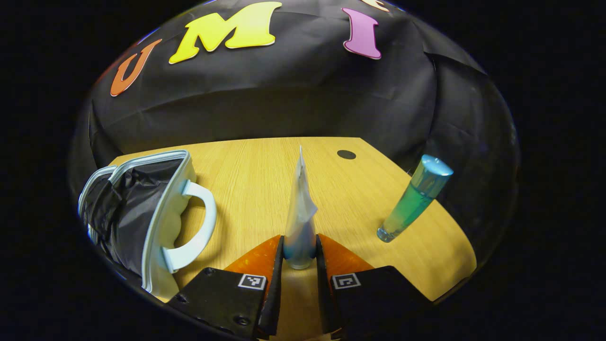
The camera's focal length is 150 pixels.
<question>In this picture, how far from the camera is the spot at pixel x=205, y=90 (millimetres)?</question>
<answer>289</answer>
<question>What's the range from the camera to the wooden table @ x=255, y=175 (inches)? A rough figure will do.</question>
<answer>11</answer>
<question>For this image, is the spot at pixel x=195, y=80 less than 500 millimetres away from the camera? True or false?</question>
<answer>true</answer>
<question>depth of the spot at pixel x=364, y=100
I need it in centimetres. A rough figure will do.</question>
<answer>40</answer>
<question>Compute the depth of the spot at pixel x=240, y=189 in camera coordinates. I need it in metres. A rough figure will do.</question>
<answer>0.23</answer>
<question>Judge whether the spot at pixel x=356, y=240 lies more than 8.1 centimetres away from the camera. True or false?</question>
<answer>true</answer>
